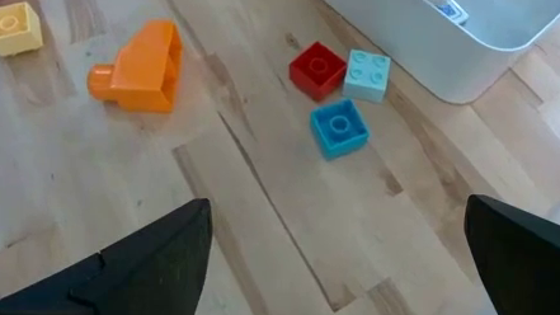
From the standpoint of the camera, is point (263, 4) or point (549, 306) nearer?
point (549, 306)

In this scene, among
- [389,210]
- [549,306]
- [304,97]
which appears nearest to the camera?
[549,306]

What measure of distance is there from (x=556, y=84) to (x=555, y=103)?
0.77 inches

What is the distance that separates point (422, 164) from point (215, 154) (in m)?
0.152

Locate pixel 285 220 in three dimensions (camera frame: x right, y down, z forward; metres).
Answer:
(0.004, 0.043, 0.285)

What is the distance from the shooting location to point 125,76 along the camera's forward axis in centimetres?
29.9

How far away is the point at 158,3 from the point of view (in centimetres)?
36.6

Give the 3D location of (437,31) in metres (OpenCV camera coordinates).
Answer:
(0.105, -0.084, 0.267)

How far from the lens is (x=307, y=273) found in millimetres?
271

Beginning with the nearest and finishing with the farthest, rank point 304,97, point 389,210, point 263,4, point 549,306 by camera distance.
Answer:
point 549,306
point 389,210
point 304,97
point 263,4

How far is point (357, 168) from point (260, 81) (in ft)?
0.340

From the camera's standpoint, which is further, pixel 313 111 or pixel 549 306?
pixel 313 111

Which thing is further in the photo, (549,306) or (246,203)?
(246,203)

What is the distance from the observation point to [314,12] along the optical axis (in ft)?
1.178

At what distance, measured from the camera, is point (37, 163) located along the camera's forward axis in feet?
1.005

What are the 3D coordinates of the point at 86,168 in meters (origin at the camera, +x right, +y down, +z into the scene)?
(-0.137, 0.008, 0.304)

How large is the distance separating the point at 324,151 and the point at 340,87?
0.199ft

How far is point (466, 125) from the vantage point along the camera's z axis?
1.024ft

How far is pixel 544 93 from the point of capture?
322 mm

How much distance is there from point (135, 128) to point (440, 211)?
23.0 cm

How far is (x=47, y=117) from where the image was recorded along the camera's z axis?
32.1cm

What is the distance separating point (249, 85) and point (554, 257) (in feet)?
0.914

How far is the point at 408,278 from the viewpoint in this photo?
0.267 metres
